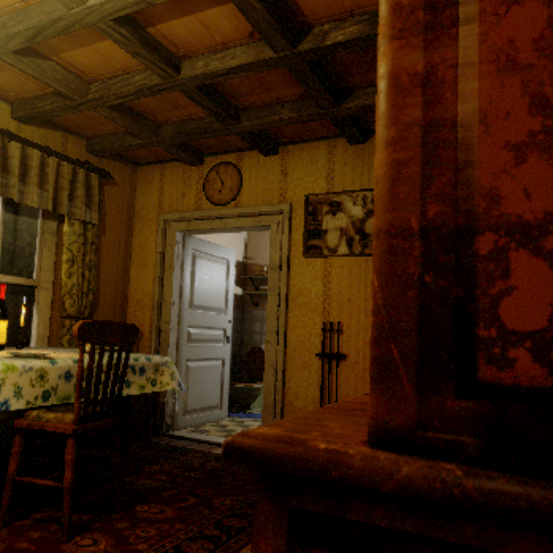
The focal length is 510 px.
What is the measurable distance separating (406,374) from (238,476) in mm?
3508

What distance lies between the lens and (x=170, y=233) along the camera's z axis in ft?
17.5

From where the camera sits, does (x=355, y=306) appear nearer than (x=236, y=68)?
No

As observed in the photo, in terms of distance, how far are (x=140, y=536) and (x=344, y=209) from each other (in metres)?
3.08

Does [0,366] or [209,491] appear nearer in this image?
[0,366]

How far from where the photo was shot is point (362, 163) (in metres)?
4.56

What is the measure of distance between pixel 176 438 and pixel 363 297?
2.34 metres

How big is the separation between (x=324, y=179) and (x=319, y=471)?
14.0 feet

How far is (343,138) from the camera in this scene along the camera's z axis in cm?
467

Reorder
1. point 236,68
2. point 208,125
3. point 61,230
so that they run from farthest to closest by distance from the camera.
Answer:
point 61,230
point 208,125
point 236,68

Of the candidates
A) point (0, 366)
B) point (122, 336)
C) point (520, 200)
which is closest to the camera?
point (520, 200)

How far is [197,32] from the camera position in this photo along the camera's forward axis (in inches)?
124

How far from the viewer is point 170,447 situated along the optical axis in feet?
15.0

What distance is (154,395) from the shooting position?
17.0 ft

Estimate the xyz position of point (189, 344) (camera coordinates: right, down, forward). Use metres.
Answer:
(-0.96, 0.75, 5.48)

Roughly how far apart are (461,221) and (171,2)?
9.32 ft

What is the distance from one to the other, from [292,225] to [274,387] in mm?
1506

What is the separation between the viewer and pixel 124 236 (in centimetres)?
546

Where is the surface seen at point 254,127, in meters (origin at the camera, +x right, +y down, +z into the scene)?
(-0.19, -1.24, 4.27)

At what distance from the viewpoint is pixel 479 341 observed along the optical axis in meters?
0.57

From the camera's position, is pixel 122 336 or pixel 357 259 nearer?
pixel 122 336

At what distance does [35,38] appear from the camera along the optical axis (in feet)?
9.95

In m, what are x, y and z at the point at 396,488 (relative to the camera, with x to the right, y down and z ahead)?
(0.13, 0.23, 0.54)
